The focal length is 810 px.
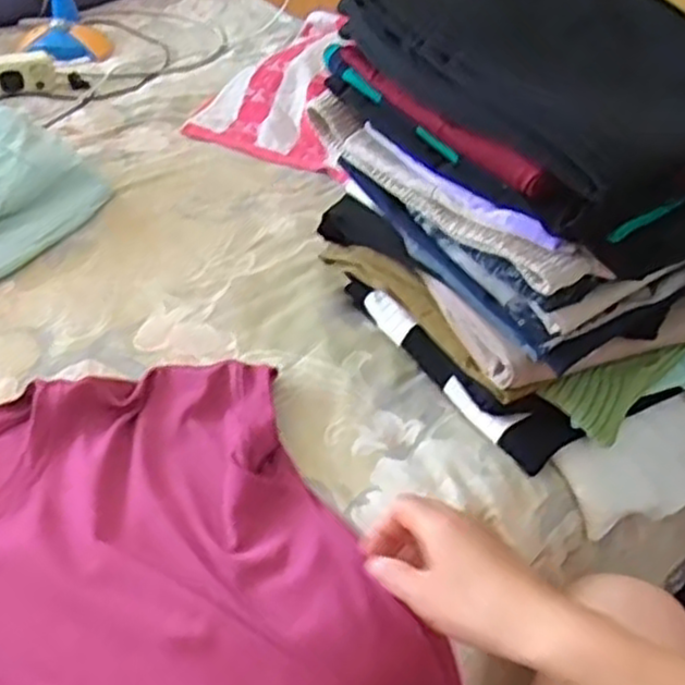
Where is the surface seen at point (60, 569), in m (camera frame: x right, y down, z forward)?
(-0.194, 0.155, 0.577)

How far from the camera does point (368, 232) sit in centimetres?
79.0

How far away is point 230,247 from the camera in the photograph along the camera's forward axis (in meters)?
0.915

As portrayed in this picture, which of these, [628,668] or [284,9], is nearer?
[628,668]

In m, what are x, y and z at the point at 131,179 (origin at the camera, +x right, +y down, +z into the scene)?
(-0.275, -0.213, 1.051)

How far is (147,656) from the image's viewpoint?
0.533 meters

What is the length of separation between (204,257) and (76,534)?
0.378 metres

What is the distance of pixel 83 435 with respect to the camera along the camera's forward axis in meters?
0.672

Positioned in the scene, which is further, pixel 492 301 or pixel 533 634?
pixel 492 301

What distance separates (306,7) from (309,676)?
1.176m

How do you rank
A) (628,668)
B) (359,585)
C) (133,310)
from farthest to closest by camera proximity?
(133,310), (359,585), (628,668)

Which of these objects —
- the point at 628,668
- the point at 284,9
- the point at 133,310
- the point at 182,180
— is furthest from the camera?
the point at 284,9

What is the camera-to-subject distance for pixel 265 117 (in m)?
1.157

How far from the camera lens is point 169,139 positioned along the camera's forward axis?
114.0 cm

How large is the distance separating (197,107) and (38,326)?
0.526 metres

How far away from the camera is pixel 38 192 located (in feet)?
2.995

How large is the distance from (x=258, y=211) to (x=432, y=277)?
0.356m

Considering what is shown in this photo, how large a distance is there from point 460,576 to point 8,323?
1.751 feet

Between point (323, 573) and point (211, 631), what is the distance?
0.085m

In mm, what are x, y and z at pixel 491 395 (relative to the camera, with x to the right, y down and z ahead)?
(124, 44, 680)

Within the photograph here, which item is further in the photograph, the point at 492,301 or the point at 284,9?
the point at 284,9

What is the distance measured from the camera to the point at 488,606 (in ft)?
1.547

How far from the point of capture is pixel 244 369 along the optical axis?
0.728m
